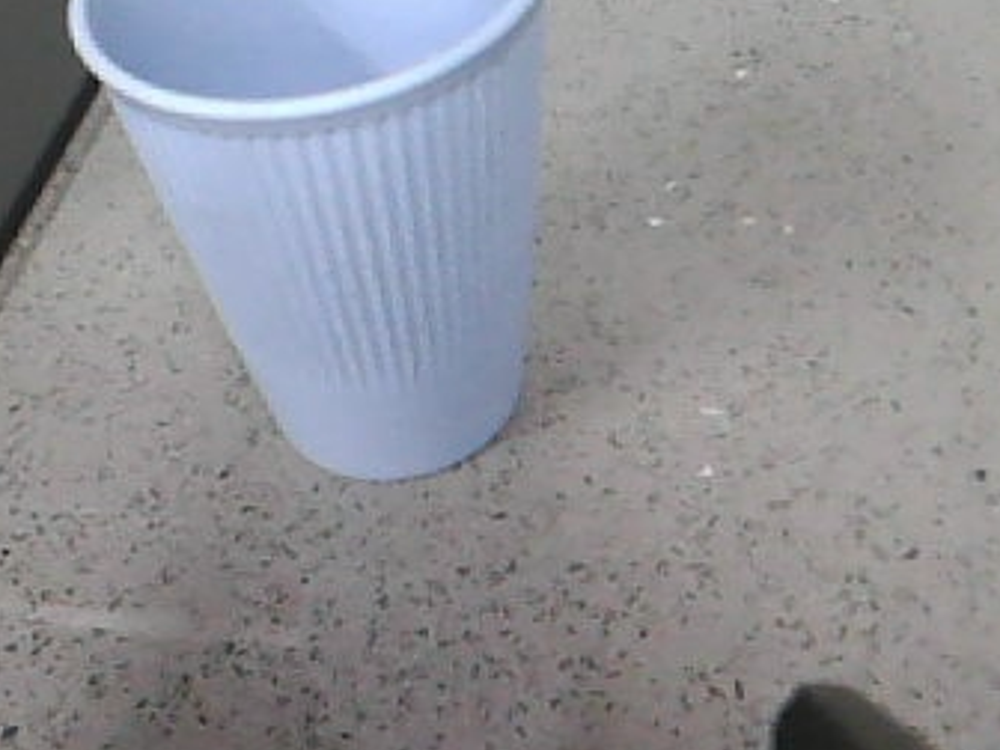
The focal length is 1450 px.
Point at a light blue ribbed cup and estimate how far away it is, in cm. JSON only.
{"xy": [311, 25], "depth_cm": 28.1}
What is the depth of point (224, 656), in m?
0.284
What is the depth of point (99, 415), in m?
0.334
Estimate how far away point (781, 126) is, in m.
0.367
